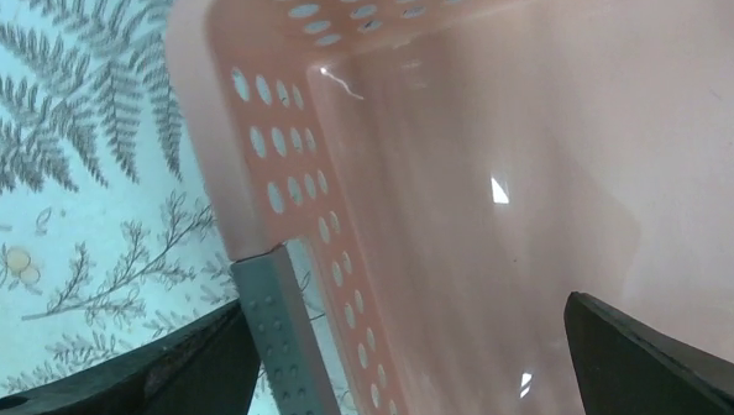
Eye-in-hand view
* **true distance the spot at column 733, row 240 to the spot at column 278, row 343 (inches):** 7
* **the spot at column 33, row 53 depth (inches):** 9
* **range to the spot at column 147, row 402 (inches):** 3
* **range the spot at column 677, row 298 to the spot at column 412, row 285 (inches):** 4
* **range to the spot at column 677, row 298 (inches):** 8
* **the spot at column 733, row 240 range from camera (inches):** 8
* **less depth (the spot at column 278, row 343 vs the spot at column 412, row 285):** spot at column 278, row 343
